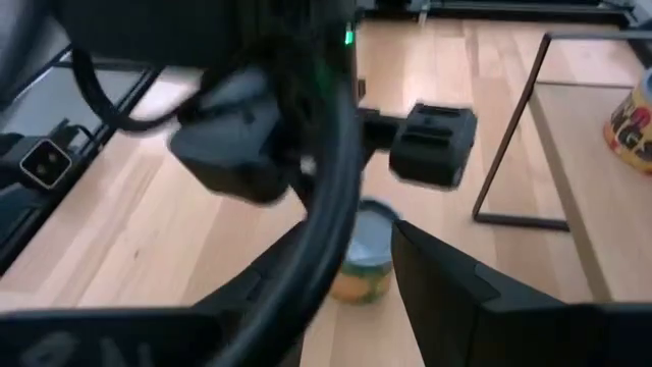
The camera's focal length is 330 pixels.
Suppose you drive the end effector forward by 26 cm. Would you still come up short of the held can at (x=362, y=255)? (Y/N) N.
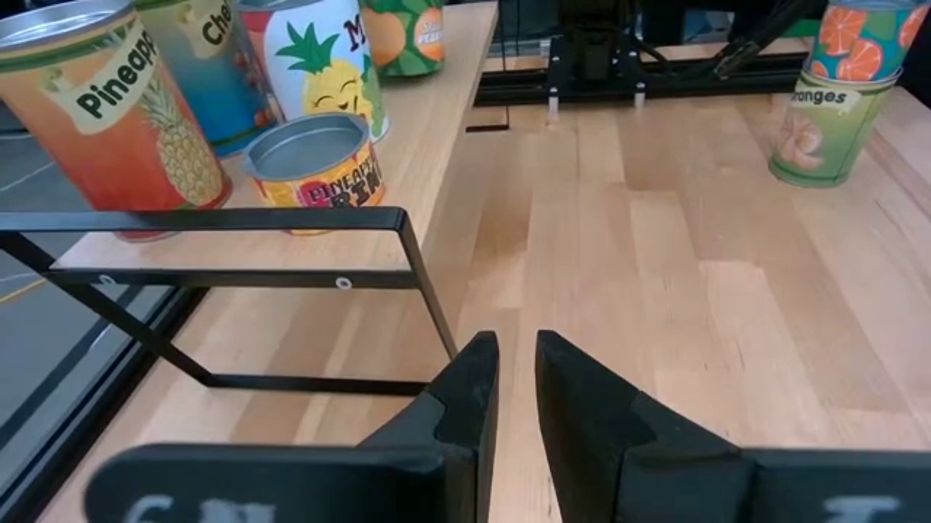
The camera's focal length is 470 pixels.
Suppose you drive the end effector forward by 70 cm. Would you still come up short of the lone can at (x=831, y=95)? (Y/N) N.
